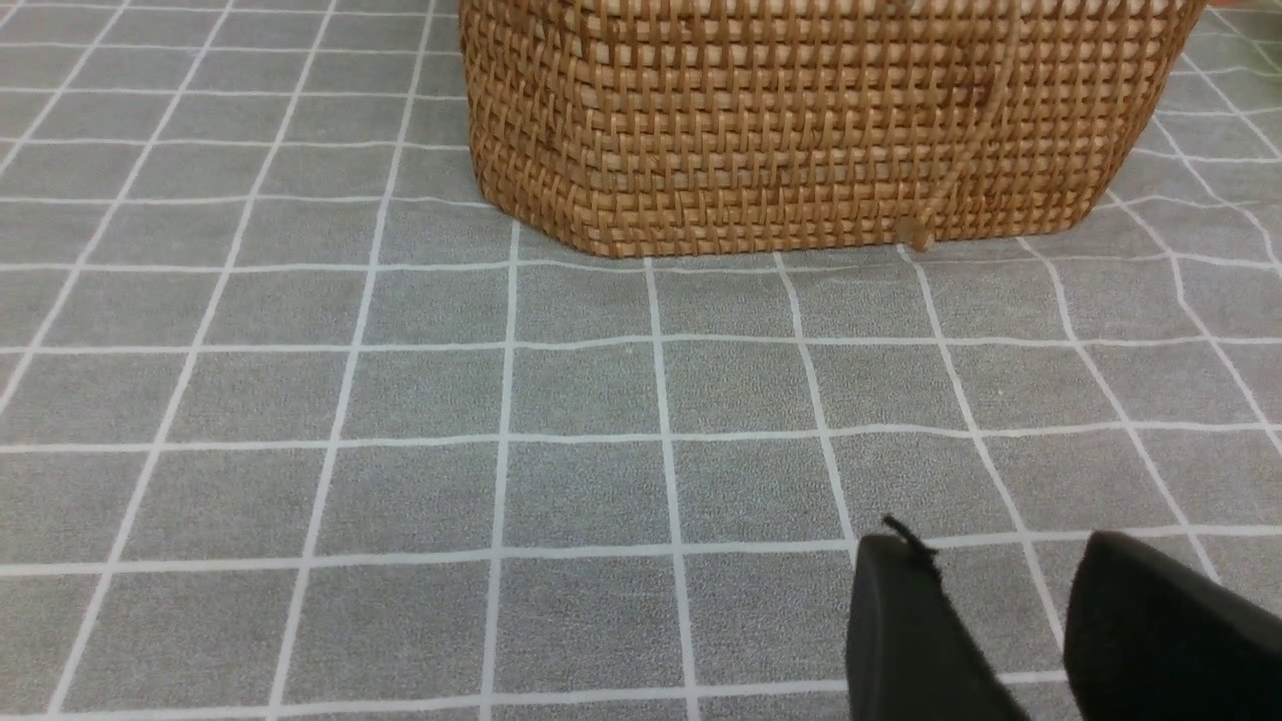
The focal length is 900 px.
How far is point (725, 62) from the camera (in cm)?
28.4
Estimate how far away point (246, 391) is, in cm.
27.5
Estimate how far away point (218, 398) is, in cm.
27.2
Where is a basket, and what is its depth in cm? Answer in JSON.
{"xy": [801, 130], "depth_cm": 30.3}
